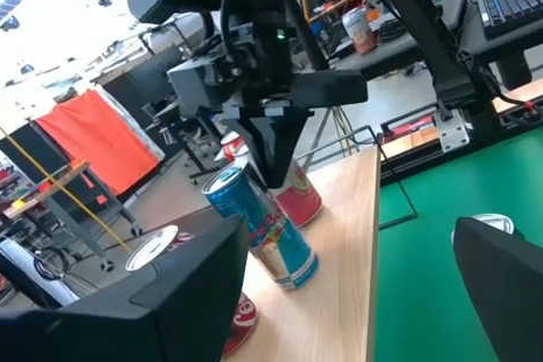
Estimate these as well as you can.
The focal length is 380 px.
Is the tall blue can @ x=262, y=227 on the left or right of the gripper as seen in the photo? It may not be in the frame, in which case answer "unknown".
Left
